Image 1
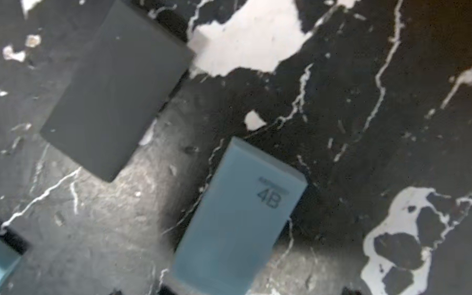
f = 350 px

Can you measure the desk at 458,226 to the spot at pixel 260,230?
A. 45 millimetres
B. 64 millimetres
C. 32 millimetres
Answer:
B.
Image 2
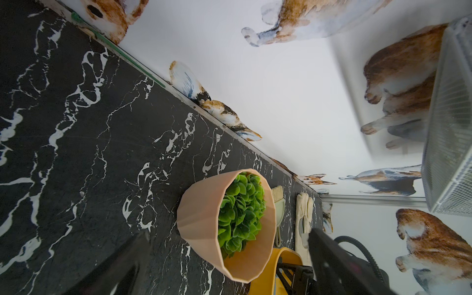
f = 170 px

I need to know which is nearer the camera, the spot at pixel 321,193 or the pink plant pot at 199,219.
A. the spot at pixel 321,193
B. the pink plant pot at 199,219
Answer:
B.
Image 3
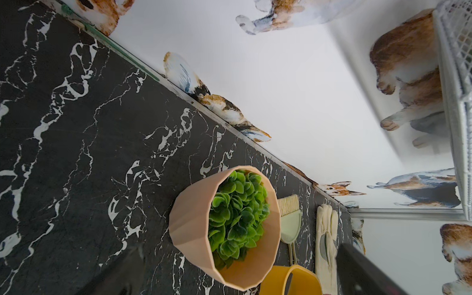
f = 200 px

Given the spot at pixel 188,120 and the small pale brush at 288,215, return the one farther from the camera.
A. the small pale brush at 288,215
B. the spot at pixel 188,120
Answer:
A.
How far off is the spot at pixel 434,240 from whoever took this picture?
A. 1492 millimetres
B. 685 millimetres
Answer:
B.
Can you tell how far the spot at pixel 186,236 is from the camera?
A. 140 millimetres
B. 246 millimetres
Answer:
B.
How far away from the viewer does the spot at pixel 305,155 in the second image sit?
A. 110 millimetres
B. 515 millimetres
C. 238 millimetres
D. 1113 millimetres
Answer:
B.
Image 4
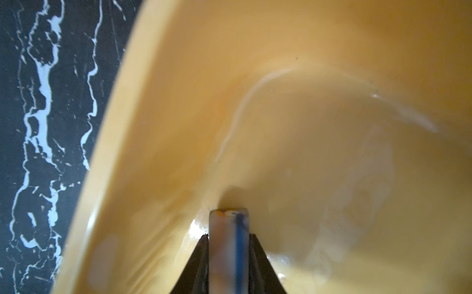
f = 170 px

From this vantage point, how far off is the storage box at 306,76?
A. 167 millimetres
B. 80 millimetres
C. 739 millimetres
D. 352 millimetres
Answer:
B.
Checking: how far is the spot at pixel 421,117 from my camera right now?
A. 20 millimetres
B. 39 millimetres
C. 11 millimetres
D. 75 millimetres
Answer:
D.
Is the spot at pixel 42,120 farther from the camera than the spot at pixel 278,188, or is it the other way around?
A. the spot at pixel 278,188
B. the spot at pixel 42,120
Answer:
B.
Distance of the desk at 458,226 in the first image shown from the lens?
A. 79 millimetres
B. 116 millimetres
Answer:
B.
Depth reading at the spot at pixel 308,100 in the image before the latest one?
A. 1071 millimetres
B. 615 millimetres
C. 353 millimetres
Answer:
C.
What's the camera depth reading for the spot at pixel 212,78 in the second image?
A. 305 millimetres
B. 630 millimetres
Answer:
A.
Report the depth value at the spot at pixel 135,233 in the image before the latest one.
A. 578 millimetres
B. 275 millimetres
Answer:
B.
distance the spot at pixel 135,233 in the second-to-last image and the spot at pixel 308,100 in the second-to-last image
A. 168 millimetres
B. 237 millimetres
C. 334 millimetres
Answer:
C.
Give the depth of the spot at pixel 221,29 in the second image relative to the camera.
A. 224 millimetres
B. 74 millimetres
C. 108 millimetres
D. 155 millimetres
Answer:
A.
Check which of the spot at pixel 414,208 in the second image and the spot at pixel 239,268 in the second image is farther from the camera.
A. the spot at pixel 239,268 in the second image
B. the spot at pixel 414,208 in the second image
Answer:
B.
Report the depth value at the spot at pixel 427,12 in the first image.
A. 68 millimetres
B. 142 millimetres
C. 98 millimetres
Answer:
C.
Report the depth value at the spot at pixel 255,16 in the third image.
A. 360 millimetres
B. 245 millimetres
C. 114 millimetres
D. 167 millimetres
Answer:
B.
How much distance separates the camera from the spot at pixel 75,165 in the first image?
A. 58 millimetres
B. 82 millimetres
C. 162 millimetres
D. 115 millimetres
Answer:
D.
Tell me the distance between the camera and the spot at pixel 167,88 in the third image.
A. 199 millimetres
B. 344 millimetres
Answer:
B.
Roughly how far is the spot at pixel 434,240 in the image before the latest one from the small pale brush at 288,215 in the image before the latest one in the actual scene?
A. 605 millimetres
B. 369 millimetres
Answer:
A.
